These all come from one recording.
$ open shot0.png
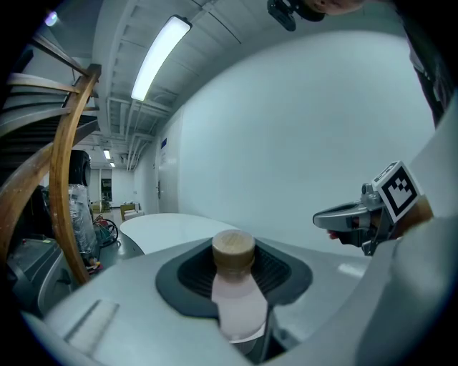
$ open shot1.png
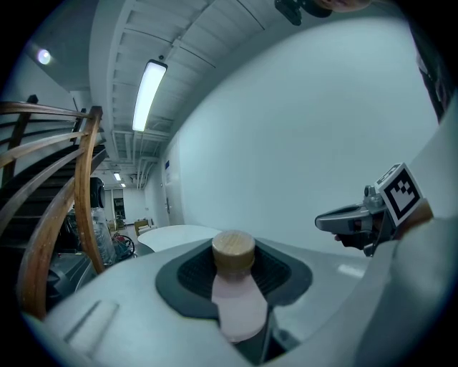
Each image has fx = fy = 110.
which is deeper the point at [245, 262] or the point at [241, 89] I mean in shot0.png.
The point at [241, 89], by depth.

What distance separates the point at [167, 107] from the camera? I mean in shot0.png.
Its depth is about 1.325 meters.

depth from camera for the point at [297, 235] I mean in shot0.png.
It's about 0.467 meters away.

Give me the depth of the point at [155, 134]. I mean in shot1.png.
Roughly 1.596 meters from the viewpoint.

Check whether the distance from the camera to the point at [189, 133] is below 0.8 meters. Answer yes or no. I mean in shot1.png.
no

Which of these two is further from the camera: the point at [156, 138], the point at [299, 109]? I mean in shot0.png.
The point at [156, 138], I'd say.

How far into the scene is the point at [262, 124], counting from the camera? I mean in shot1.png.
The point at [262, 124] sits about 0.597 meters away.

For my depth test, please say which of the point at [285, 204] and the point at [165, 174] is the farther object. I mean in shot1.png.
It's the point at [165, 174].

